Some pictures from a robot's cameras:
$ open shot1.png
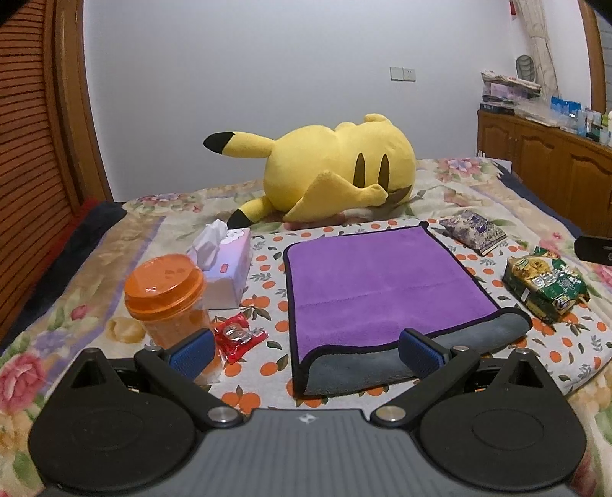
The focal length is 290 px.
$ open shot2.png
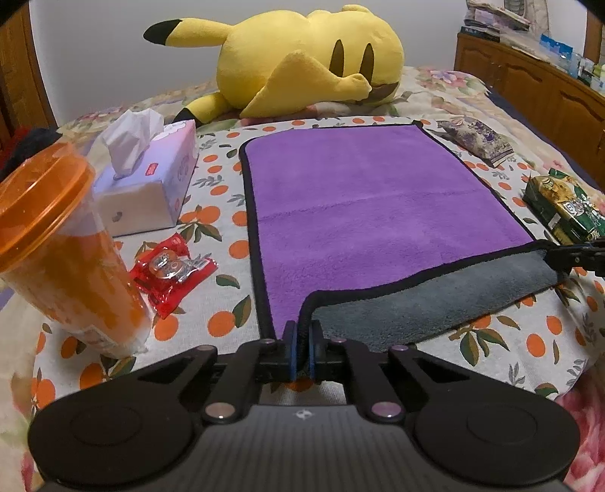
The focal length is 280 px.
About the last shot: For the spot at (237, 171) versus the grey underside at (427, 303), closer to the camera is the grey underside at (427, 303).
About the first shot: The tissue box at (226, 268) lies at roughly 400 mm from the camera.
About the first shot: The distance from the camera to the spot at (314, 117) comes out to 1569 mm.
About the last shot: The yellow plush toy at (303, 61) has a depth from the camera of 359 mm.
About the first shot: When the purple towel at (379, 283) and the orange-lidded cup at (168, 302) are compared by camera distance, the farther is the purple towel.
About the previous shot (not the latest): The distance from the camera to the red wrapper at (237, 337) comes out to 342 mm.
